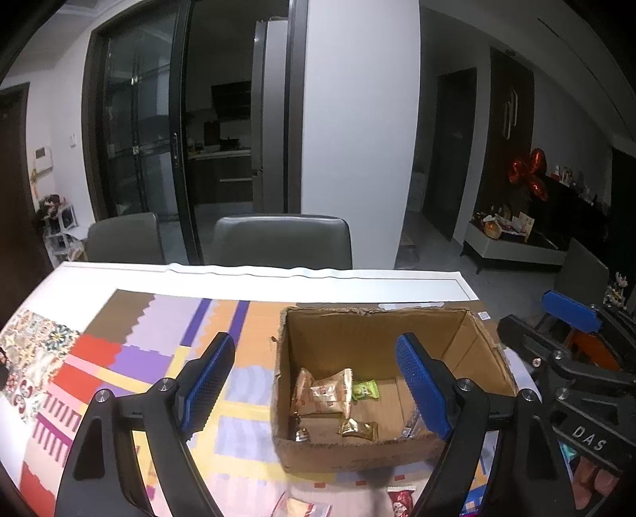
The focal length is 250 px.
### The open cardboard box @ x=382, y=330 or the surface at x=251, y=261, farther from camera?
the surface at x=251, y=261

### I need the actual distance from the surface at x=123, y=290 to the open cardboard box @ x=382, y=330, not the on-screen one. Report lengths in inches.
24.2in

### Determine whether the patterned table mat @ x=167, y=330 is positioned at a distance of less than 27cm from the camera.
no

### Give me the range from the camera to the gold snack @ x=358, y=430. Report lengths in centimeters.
25.9cm

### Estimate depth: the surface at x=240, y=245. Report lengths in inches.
24.1in

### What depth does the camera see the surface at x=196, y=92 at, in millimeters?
2376mm

